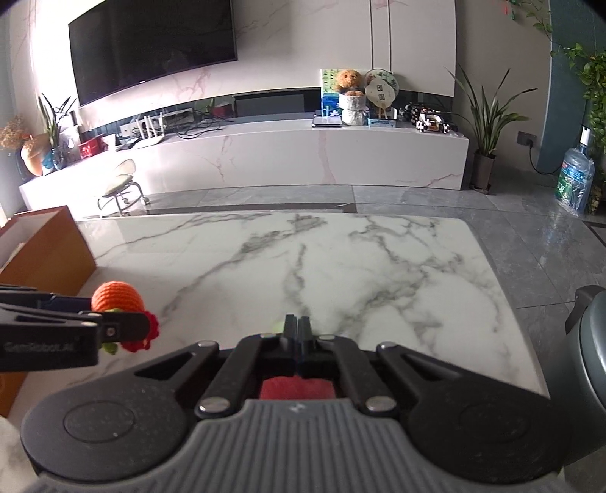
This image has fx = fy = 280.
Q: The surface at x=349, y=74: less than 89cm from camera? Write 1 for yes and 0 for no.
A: 0
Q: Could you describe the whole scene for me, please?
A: The view looks across a white table with grey marbling, with a black gripper in front and another gripper at the left beside an orange and red knitted item. Behind the table, a long pale cabinet holding various small items stands under a wall-mounted TV. Green plants and a large clear bottle with a blue cap area stand on the grey tiled floor to the right.
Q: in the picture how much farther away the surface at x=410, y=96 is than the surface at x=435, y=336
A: 108cm farther.
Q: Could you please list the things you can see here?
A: I can see a marble-patterned table, a wall-mounted TV, a long white cabinet, potted plants, a large water bottle, an orange knitted item, a brown box and black grippers.
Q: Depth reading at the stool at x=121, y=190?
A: I'd estimate 130cm.
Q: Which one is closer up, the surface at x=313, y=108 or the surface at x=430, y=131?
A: It's the surface at x=430, y=131.
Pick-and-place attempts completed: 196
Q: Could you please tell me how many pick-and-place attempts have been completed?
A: 196 attempts.
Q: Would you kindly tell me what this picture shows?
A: It shows a living room seen over a marble-patterned table, with black gripper parts in the foreground and a TV on the far wall.
